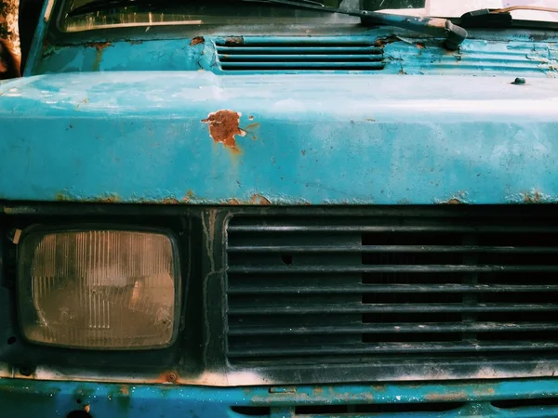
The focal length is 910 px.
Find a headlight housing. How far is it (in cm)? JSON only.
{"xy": [98, 289], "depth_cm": 115.7}
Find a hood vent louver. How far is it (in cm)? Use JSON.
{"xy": [298, 55], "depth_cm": 151.5}
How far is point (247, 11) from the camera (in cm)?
156.9
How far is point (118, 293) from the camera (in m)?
1.157
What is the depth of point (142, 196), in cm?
113.7
